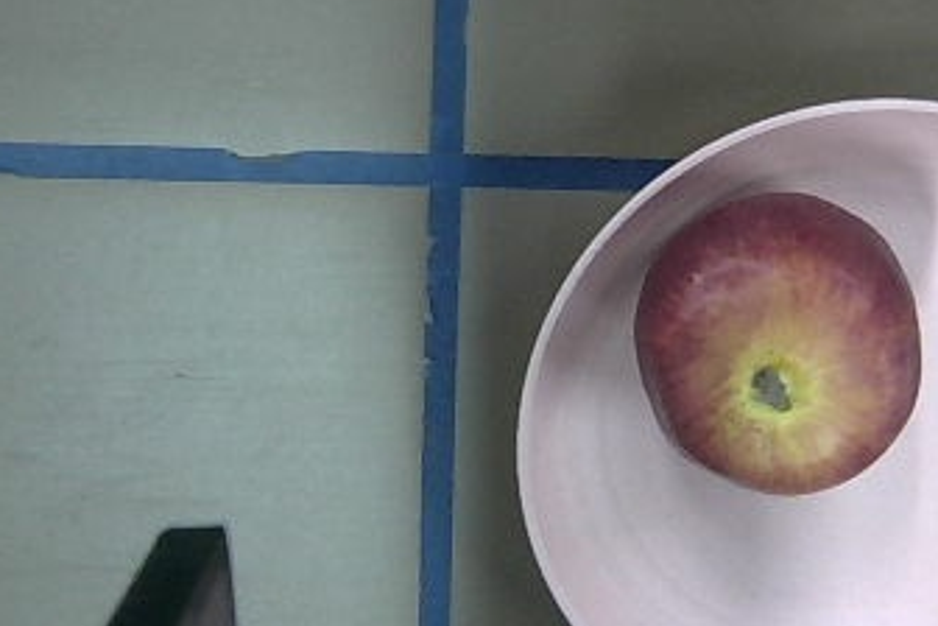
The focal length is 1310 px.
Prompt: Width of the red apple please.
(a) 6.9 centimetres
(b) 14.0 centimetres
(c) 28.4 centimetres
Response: (a)

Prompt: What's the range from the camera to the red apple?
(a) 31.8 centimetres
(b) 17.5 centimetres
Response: (a)

